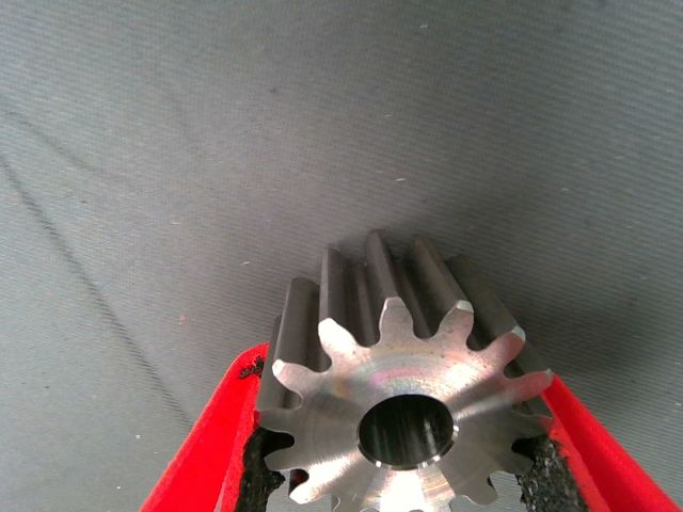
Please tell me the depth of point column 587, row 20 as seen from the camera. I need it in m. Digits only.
0.069
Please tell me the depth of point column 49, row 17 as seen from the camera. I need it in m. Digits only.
0.074
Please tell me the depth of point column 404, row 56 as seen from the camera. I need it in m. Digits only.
0.073
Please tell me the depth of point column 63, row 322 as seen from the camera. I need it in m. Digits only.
0.107
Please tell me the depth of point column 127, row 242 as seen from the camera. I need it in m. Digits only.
0.093
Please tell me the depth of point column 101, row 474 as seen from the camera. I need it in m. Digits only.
0.138
